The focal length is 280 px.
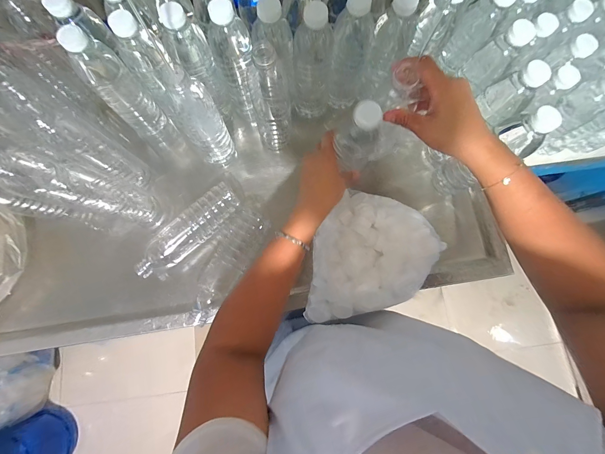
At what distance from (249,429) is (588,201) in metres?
1.574

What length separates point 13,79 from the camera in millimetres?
345

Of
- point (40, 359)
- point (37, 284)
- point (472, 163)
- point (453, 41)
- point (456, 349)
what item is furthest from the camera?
point (40, 359)

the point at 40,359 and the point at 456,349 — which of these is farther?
the point at 40,359

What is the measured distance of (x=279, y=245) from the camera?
358 mm

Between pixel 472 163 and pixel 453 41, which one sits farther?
pixel 453 41

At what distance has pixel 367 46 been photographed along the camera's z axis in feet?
1.387

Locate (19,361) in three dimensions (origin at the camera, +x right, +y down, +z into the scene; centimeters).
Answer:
(-111.4, 52.9, 108.7)

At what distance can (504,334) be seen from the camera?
1.298 meters

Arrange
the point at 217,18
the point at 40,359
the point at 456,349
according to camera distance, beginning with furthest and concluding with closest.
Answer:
the point at 40,359
the point at 217,18
the point at 456,349

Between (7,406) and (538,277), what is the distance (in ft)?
5.527

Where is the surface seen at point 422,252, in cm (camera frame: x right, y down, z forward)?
(18.0, 3.8, 41.5)

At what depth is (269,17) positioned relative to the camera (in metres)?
0.359

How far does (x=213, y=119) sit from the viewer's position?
16.64 inches

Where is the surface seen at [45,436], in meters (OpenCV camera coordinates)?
(-1.046, 0.853, 1.126)

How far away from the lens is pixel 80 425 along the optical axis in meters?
1.269

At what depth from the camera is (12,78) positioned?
0.343m

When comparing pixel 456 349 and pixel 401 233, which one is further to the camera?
pixel 401 233

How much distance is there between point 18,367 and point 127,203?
114.4 centimetres

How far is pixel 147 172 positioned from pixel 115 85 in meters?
0.158

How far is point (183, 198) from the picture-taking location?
0.516 m

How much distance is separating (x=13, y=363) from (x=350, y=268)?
140.6cm

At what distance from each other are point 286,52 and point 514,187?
1.196 feet
